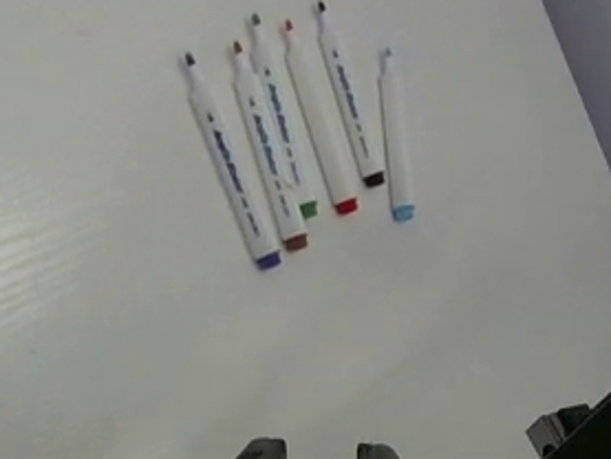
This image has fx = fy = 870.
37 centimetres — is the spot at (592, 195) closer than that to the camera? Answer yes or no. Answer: no
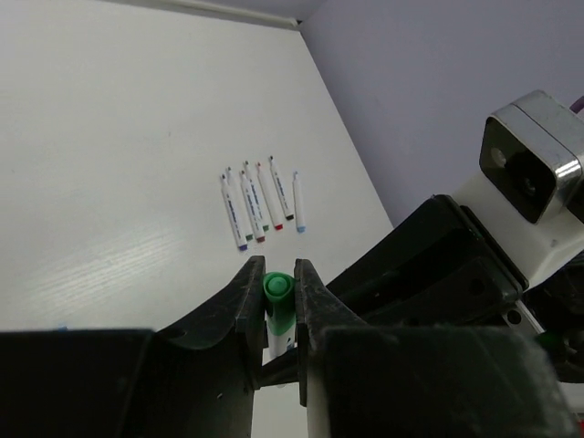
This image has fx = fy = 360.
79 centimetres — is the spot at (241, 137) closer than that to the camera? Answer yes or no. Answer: yes
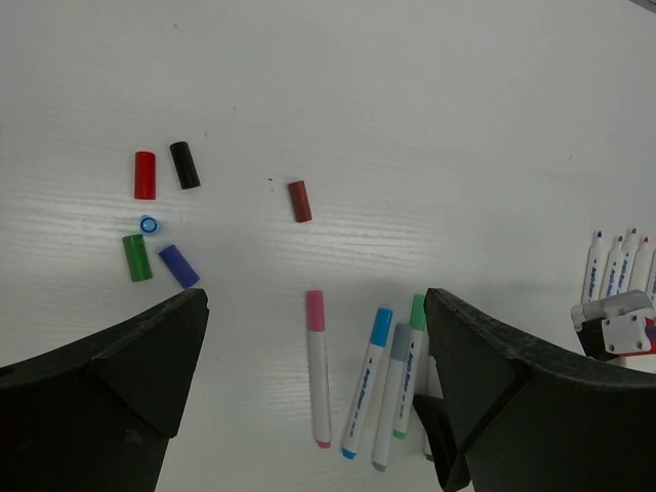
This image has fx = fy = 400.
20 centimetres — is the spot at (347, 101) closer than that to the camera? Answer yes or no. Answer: no
